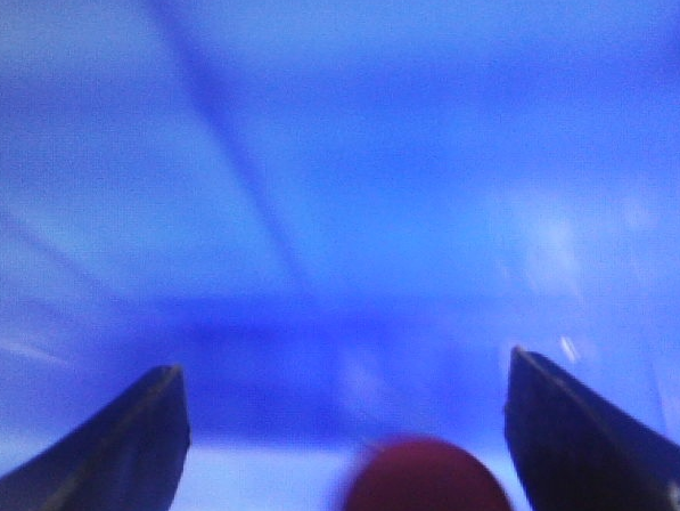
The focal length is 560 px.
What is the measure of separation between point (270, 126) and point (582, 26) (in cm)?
5.9

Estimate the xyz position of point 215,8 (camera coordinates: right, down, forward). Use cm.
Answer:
(-2.0, -4.0, 9.1)

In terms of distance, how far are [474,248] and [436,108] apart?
0.185ft

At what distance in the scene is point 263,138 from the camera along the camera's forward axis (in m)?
0.118

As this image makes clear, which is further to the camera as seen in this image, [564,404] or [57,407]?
[57,407]

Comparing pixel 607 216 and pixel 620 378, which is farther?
pixel 620 378

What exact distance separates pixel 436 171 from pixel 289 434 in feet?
0.407

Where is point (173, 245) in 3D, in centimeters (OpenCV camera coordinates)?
(-4.7, -0.3, 16.0)

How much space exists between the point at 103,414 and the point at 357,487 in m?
0.067

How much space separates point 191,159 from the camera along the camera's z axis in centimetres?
12.5

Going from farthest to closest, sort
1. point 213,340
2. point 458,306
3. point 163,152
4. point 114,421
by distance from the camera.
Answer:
point 213,340
point 458,306
point 163,152
point 114,421

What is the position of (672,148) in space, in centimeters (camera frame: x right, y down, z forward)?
(6.9, -2.2, 11.8)

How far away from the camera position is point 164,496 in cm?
10.3

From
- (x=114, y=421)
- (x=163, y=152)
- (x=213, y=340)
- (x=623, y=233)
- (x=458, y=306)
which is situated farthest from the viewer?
(x=213, y=340)

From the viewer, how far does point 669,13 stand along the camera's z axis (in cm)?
9.2

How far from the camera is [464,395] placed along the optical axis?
20.8cm

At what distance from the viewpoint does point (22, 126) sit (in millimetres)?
118

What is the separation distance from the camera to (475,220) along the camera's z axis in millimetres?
143

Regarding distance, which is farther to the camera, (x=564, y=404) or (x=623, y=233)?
(x=623, y=233)

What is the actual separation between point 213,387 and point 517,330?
0.115 meters

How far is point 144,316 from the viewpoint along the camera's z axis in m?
0.209

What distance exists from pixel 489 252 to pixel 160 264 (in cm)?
9.7

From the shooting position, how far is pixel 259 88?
0.105 meters
